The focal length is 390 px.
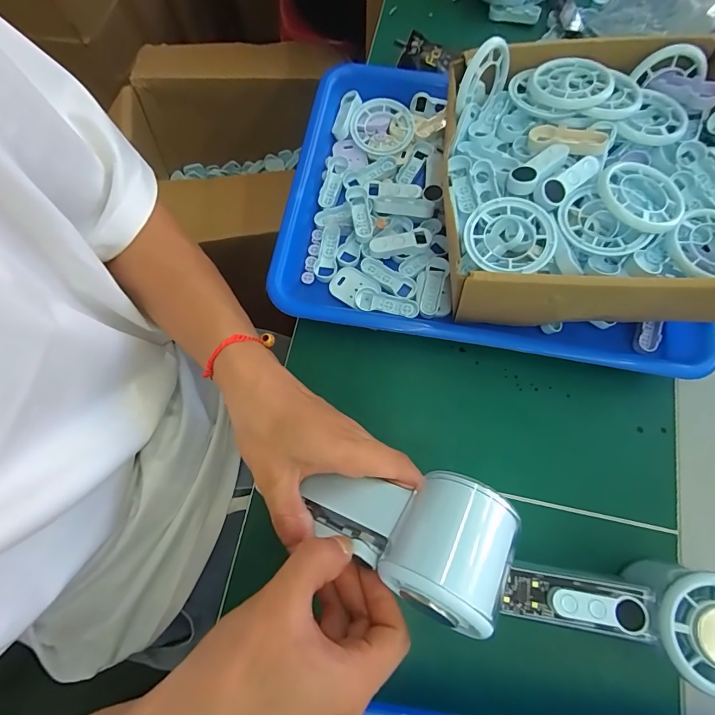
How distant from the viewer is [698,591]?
210 millimetres

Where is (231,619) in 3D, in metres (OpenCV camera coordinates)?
(-0.057, 0.118, 0.176)

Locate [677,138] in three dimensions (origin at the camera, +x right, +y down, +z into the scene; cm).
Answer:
(22.1, -15.1, 27.2)

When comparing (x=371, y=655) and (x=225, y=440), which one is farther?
(x=225, y=440)

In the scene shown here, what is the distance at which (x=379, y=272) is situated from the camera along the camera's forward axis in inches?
12.82

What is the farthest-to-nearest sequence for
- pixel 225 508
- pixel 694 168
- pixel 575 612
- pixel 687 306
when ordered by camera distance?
pixel 225 508 → pixel 694 168 → pixel 687 306 → pixel 575 612

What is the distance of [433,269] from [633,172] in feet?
0.48

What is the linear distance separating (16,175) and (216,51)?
0.71m

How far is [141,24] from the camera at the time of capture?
0.94 meters

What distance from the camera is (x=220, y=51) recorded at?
725 millimetres

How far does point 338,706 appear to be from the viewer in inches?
6.30

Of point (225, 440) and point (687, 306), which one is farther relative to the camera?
point (225, 440)

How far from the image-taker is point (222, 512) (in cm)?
33.6

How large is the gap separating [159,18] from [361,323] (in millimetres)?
1139

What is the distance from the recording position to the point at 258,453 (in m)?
0.22

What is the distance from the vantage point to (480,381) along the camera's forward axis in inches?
12.07

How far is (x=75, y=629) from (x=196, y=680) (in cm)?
20.8

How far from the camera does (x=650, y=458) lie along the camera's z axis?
284 millimetres

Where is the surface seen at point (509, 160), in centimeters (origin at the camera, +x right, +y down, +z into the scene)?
(10.9, -14.1, 28.3)

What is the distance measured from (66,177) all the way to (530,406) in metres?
0.34

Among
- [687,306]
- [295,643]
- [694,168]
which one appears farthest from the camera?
[694,168]

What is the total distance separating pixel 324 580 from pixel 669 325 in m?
0.30

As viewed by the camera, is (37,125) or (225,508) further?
(225,508)
